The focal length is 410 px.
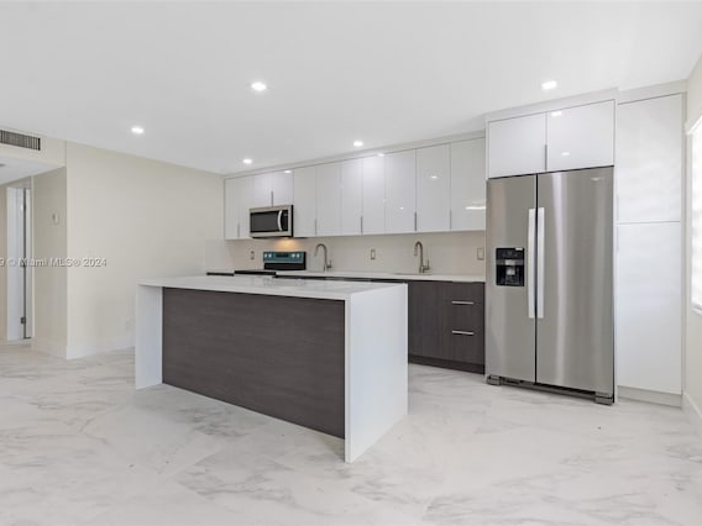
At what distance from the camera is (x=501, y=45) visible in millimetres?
2372

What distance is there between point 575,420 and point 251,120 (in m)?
3.46

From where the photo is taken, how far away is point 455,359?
3.88 metres

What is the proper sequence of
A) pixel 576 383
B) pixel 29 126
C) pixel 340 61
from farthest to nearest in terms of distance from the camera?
1. pixel 29 126
2. pixel 576 383
3. pixel 340 61

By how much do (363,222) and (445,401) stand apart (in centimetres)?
232

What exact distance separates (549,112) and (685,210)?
118cm

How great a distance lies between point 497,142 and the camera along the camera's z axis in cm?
347

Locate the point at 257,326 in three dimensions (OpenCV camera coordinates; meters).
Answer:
(-0.64, 0.44, 2.78)

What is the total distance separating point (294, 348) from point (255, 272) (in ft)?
9.95

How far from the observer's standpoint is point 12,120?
11.8 ft

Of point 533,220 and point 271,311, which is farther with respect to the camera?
point 533,220

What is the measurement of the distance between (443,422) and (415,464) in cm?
62

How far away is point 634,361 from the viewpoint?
3098mm

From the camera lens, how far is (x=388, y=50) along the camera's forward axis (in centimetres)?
241

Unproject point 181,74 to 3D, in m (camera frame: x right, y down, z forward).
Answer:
(-1.15, -1.27, 2.71)

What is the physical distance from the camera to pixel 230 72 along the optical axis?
269 centimetres

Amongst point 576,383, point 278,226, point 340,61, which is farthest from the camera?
point 278,226

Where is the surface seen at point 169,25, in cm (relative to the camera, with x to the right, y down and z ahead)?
(-96, -126, 213)

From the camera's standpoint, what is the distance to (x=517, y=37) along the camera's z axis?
2.30 meters

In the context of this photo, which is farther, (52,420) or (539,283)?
(539,283)

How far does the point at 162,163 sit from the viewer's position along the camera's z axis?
5.17m

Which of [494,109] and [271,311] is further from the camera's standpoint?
[494,109]

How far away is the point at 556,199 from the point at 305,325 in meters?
2.17
